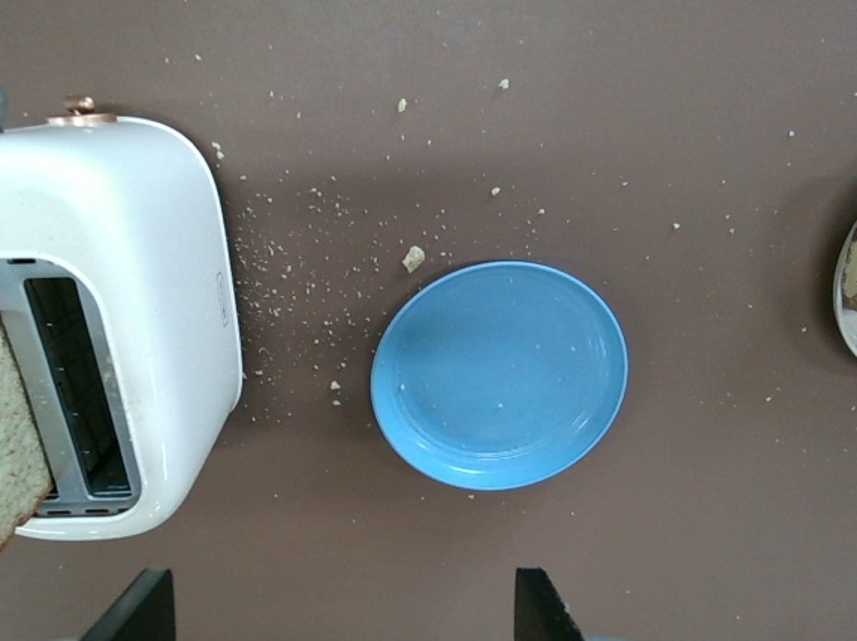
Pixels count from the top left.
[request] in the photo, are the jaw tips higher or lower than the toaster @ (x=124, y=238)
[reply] Lower.
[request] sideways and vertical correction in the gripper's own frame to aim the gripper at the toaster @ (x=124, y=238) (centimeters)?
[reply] 11.0 centimeters to the left; 11.0 centimeters up.
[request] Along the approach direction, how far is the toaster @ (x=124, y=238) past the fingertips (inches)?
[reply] Around 4.4 inches.
